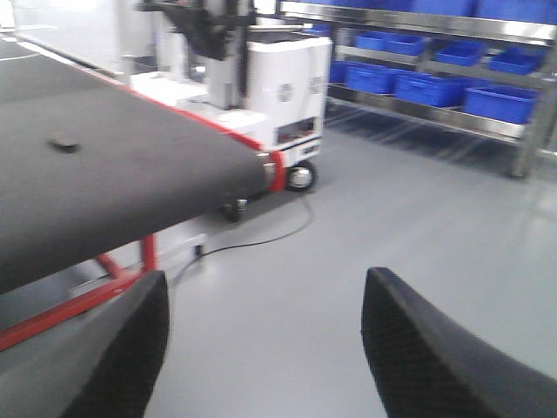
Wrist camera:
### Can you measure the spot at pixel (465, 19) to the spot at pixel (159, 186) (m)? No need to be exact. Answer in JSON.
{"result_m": 2.5}

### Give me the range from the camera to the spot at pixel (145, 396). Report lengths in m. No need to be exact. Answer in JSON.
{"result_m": 0.1}

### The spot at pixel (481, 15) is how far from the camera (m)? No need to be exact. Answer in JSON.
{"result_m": 2.5}

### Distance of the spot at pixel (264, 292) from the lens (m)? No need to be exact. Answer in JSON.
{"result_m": 1.7}

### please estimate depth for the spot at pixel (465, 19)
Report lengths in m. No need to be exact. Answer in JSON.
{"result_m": 2.6}

